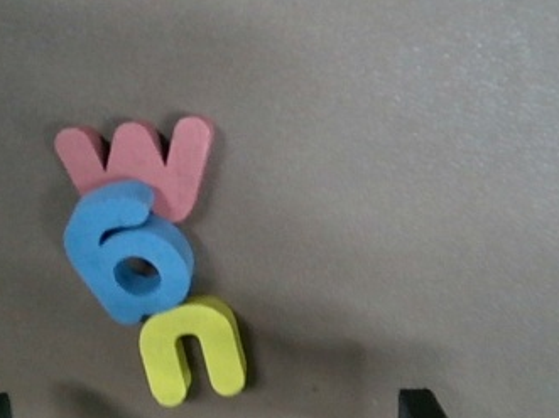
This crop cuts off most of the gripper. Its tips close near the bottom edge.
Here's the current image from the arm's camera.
In the gripper frame, where vertically is the yellow letter compared with the gripper's line of pointing? I need it in cm. -> Jog 2.3 centimeters up.
Find the distance between the yellow letter and the camera. I need it in cm. -> Around 15.5 centimeters.
